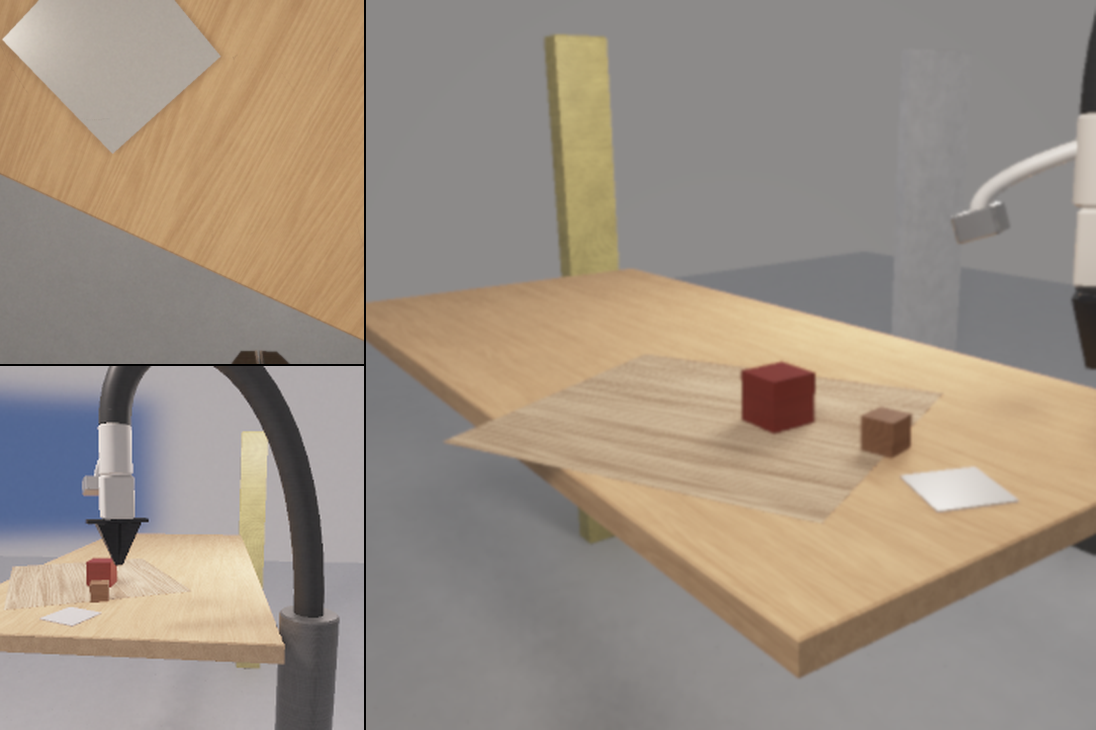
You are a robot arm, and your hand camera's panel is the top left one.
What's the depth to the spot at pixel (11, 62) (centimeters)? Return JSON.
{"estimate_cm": 20.4}
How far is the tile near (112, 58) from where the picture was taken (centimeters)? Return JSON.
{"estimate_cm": 19.6}
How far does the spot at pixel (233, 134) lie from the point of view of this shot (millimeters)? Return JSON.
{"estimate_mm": 204}
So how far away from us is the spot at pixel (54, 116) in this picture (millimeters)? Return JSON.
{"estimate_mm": 210}
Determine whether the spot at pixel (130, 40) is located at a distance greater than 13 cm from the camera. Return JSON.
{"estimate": true}
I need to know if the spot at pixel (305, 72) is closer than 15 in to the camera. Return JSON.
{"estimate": true}
